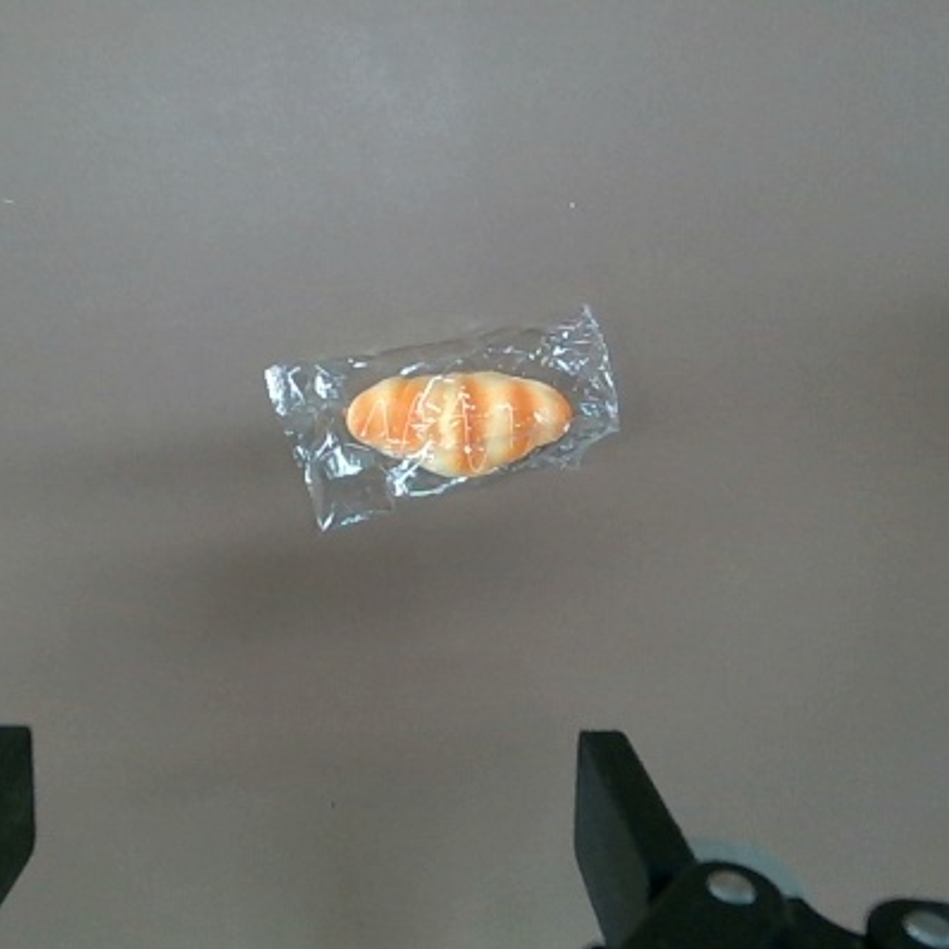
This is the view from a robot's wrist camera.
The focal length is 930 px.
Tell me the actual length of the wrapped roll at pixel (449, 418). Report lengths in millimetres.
135
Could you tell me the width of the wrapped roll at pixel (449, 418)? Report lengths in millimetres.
64
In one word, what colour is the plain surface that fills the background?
grey
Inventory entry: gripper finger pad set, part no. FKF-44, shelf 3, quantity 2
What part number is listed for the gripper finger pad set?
FKF-44
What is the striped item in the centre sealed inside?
a clear plastic wrapper
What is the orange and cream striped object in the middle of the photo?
a croissant-shaped bread roll
